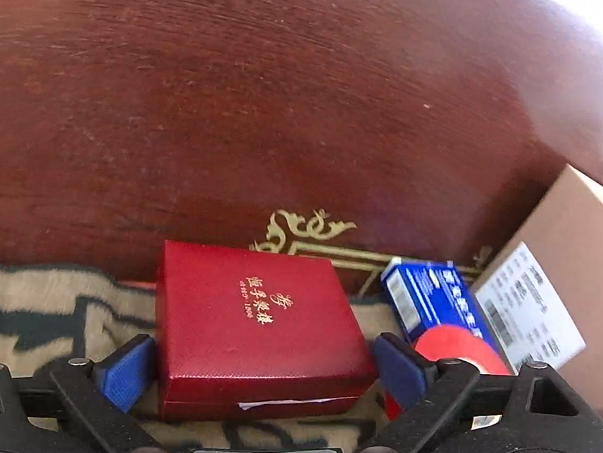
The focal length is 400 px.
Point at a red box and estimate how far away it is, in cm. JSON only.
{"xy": [251, 326], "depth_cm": 12.7}
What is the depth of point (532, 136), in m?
0.186
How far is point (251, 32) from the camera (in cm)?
12.8
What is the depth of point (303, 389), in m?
0.123
